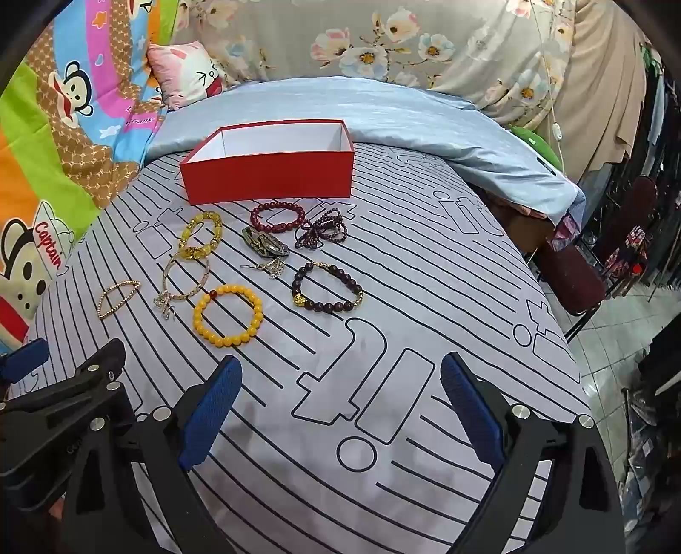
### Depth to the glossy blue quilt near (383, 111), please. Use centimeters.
61.6

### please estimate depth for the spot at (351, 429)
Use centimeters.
15.6

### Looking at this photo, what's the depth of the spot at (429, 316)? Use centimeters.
21.9

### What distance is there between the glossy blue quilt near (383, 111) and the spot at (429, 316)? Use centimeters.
65.2

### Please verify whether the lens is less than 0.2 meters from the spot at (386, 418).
Yes.

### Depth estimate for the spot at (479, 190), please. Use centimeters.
55.1

